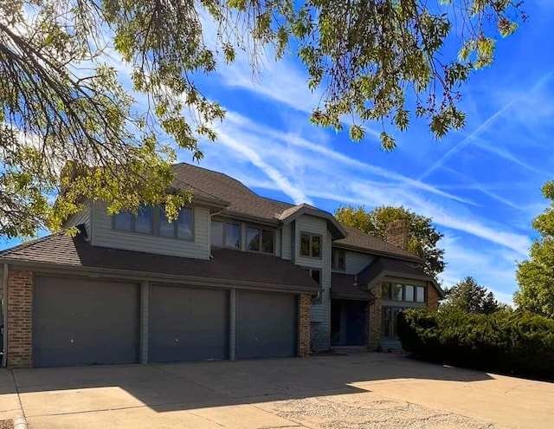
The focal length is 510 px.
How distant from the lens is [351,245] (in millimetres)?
24109

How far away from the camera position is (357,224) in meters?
41.6

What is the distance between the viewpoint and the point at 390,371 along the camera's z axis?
15367 mm

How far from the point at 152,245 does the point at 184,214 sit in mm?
1498

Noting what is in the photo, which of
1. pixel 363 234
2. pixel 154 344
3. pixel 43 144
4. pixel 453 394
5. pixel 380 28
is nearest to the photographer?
pixel 380 28

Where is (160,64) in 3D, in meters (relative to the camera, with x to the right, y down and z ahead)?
(-1.63, -2.10, 7.16)

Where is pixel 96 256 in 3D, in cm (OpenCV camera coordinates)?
(-481, 113, 1362)

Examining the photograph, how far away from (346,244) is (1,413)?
18.0m

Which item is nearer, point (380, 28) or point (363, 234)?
point (380, 28)

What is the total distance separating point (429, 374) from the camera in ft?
50.1

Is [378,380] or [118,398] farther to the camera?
[378,380]

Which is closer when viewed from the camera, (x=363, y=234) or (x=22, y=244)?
(x=22, y=244)

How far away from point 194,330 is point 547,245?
73.2ft

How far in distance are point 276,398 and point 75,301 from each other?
6.43m

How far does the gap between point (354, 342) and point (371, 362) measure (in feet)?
20.9

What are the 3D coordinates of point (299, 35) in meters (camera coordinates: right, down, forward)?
(0.28, -2.17, 6.19)

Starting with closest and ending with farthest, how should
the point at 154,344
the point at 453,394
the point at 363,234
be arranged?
the point at 453,394 → the point at 154,344 → the point at 363,234

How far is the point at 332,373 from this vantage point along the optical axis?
540 inches

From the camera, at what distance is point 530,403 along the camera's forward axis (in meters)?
11.2

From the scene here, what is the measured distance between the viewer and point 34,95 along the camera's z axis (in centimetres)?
785

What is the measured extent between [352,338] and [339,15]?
1991 cm

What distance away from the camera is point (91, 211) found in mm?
14211

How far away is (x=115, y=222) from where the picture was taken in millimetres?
14789
